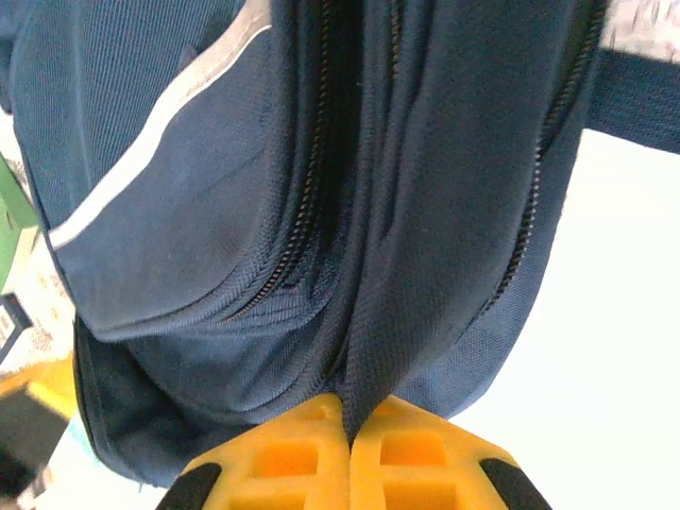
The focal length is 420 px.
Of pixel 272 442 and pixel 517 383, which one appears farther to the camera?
pixel 517 383

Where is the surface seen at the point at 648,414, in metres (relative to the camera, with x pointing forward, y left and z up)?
(0.154, -0.114, -0.060)

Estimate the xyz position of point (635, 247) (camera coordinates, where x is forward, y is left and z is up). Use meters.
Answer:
(0.142, -0.101, 0.003)

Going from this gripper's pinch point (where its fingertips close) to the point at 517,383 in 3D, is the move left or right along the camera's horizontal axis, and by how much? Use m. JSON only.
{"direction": "right", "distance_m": 0.074}

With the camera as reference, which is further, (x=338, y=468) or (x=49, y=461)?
(x=49, y=461)

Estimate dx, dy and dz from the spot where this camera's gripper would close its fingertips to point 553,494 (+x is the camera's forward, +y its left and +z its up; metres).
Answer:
(0.089, -0.092, -0.071)

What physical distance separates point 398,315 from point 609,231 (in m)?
0.11

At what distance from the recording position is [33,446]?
10.20 inches

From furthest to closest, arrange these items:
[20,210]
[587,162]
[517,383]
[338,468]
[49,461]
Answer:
[20,210] > [49,461] > [517,383] > [587,162] > [338,468]

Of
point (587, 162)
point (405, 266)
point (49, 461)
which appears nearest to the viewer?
point (405, 266)

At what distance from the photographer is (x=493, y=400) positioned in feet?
0.61

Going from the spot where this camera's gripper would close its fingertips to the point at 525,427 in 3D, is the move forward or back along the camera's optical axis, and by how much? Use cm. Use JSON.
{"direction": "forward", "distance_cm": 8.8}

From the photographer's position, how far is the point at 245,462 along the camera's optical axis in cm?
6.3

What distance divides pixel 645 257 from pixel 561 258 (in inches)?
1.03

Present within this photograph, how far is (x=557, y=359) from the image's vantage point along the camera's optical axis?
0.545 feet

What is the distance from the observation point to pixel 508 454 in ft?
0.21

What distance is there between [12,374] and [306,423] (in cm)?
31.1

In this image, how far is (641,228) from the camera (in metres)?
0.14

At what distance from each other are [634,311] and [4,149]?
18.56 inches

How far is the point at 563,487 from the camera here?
17.9 cm

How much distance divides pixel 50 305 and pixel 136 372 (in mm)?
248

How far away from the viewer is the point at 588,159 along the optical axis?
0.14m

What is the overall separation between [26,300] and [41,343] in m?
0.05

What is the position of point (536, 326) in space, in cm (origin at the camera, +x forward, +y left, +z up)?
(16.8, -7.8, -2.9)

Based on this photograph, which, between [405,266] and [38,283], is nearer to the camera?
[405,266]

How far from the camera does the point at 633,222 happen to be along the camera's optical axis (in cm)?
14.0

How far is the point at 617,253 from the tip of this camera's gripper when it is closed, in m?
0.12
